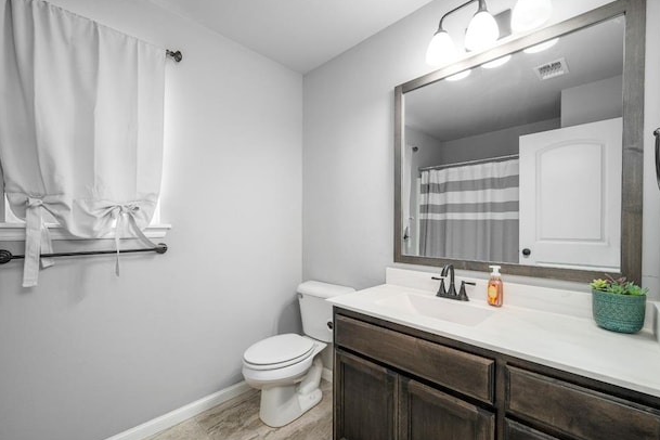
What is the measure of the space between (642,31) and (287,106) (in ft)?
6.64

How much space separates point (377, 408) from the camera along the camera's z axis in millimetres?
1268

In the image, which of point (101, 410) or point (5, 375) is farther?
point (101, 410)

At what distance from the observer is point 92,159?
4.75ft

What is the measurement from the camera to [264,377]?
1608 millimetres

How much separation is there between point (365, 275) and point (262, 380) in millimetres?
917

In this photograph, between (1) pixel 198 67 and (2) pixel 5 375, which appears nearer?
(2) pixel 5 375

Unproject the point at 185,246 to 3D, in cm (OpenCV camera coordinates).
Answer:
(-92, 17, 181)

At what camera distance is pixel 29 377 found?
50.9 inches

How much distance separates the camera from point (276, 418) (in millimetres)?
1708

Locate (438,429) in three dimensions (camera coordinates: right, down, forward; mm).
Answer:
(406, 786, 1066)

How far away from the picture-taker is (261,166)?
2.22 meters

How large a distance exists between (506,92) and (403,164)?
0.62 meters

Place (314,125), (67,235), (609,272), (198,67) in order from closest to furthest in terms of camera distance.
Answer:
(609,272)
(67,235)
(198,67)
(314,125)

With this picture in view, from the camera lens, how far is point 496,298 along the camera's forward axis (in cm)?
133

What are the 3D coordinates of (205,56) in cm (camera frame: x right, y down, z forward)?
(-84, -109, 192)

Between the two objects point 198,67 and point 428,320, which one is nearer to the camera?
point 428,320

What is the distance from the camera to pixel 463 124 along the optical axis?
5.24ft

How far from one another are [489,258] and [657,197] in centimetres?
62

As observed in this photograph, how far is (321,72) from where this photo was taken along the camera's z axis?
2.35 meters

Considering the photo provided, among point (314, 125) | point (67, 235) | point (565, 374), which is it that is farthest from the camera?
point (314, 125)

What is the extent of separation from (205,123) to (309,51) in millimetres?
953

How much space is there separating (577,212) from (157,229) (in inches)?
83.1
